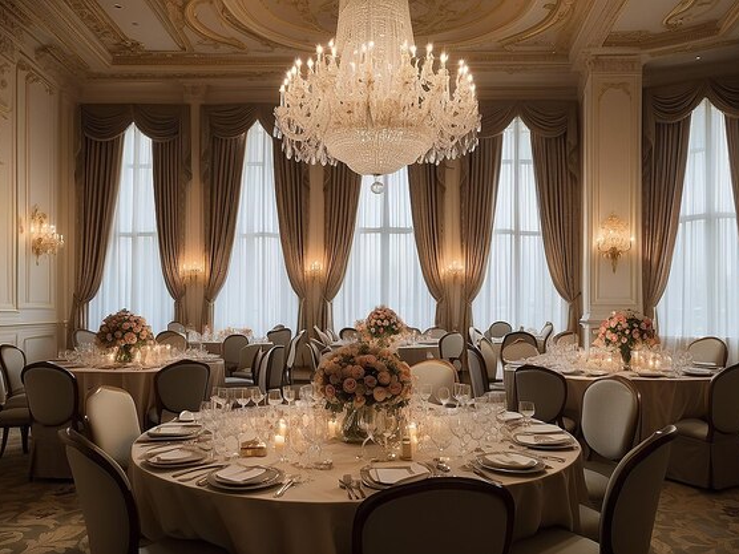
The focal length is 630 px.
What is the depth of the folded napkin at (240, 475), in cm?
250.6
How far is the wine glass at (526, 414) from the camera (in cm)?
316.0
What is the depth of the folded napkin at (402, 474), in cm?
254.5
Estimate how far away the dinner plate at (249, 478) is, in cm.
247.1
